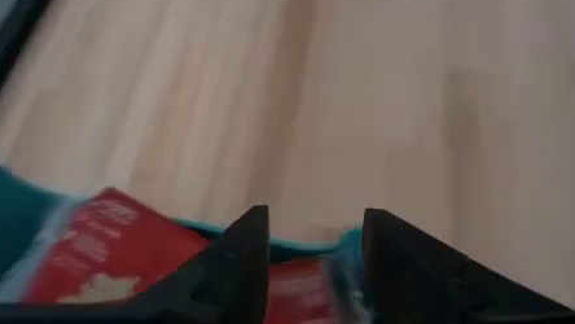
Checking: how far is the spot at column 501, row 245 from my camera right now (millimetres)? 261
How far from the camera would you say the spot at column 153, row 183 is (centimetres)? 30.7
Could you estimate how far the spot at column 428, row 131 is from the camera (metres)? 0.302
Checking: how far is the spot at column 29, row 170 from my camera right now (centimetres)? 32.4
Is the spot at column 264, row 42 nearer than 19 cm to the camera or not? no
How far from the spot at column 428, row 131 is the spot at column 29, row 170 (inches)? 12.0
